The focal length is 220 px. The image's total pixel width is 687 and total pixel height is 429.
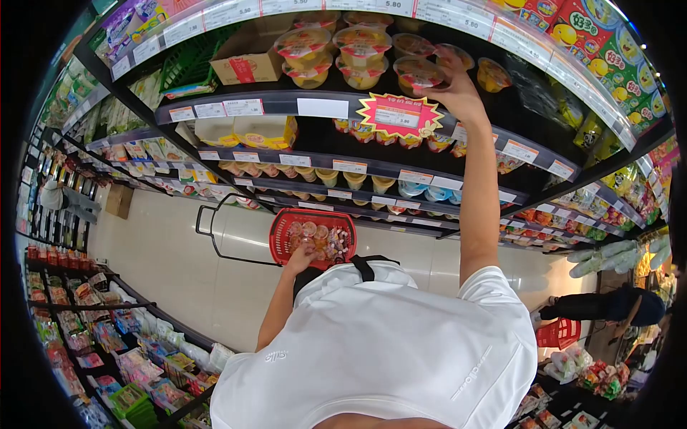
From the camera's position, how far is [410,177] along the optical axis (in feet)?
1.954

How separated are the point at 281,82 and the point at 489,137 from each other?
1.308 feet

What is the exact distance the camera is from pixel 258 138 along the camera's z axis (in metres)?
0.513

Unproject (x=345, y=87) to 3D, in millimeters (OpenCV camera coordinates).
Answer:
(-11, -237, 360)

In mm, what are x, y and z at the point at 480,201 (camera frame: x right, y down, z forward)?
(220, -24, 327)

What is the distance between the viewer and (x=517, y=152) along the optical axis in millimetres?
352

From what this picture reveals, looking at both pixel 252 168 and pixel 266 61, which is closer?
pixel 266 61

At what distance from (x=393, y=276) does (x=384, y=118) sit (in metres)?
0.346

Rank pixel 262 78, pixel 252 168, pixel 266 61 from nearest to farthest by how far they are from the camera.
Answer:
1. pixel 266 61
2. pixel 262 78
3. pixel 252 168

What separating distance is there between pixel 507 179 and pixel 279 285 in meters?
0.752

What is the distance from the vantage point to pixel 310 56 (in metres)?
0.280

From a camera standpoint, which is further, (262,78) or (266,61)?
(262,78)

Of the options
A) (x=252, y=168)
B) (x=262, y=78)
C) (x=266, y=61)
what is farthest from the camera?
(x=252, y=168)

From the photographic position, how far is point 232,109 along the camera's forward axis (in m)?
0.368

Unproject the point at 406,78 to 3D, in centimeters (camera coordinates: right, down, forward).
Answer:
(8.9, -21.9, 29.5)

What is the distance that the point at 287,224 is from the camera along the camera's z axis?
1268 mm

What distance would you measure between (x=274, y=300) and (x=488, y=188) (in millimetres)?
546

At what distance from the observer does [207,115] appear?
0.379 metres

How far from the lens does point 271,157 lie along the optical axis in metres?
0.603

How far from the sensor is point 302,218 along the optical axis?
48.74 inches

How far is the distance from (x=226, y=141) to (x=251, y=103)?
259 millimetres

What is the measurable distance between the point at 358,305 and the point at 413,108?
35.0 cm
